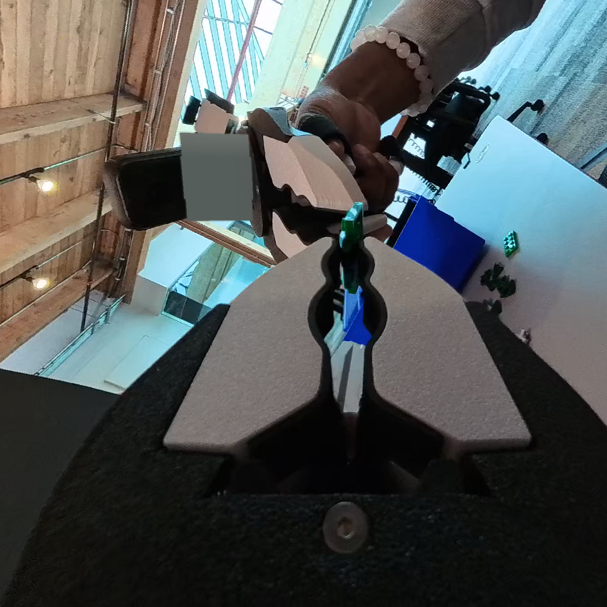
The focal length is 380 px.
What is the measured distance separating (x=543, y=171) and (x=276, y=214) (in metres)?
0.354

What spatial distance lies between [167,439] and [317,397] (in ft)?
0.088

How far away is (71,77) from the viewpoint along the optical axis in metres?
3.509

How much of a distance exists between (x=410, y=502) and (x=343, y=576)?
0.042 ft

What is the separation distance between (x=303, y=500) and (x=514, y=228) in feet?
1.441

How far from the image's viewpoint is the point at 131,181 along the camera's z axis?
22.6 cm

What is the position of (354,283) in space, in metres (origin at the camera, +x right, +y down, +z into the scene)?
(0.020, -0.008, 0.134)

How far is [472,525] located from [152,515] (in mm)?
45

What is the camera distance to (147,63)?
4.027m

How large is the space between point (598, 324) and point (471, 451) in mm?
254

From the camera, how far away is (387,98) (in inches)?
10.29

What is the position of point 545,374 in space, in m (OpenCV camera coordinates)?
(0.049, 0.014, 0.072)

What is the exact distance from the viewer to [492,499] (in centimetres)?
5.6

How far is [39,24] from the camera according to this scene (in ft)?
9.665

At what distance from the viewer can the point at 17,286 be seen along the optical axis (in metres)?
4.479

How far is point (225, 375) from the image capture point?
0.264ft

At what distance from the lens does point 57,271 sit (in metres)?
5.027

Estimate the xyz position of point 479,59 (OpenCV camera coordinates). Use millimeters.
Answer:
(152, -210, 285)
